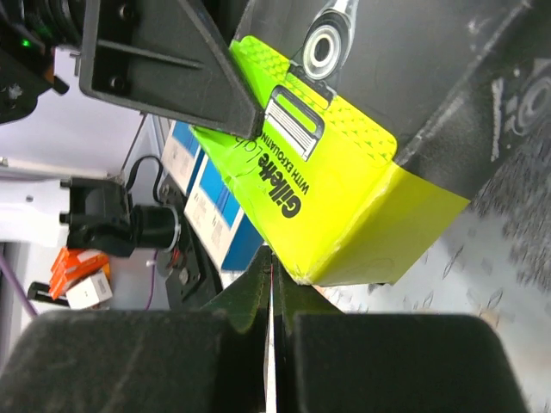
> At what distance from the camera does the spot at (283, 166) appear?
A) 11.6cm B) 8.1cm
A)
> At what distance from the camera does the spot at (285, 52) appear?
A) 11.9cm B) 6.4cm
A)
> At what distance from the camera does the spot at (432, 15) appear?
A) 3.9cm B) 8.1cm
B)
> At what distance from the camera does the spot at (393, 309) appear?
A) 46.5cm B) 10.5cm C) 22.1cm D) 98.1cm
C)
> At what distance from the camera does the spot at (215, 201) appear?
A) 20.3cm B) 34.6cm
B)
